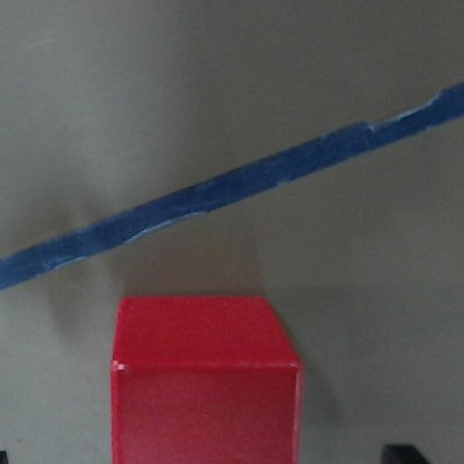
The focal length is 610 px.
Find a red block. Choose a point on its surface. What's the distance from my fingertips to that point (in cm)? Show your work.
Where the fingertips would meet: pixel (190, 460), depth ≈ 16.0 cm
Red block: pixel (206, 366), depth ≈ 15.0 cm
Forward = object depth − fingertip depth = 15.0 − 16.0 = -1.0 cm
Right of the fingertips ≈ 0.3 cm
Down from the fingertips ≈ -2.7 cm
Total distance = √(forward² + right² + down²) = √((-1.0)² + 0.3² + (-2.7)²) = 2.9 cm
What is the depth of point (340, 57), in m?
0.173
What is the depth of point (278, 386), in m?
0.151
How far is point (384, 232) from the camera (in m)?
0.186
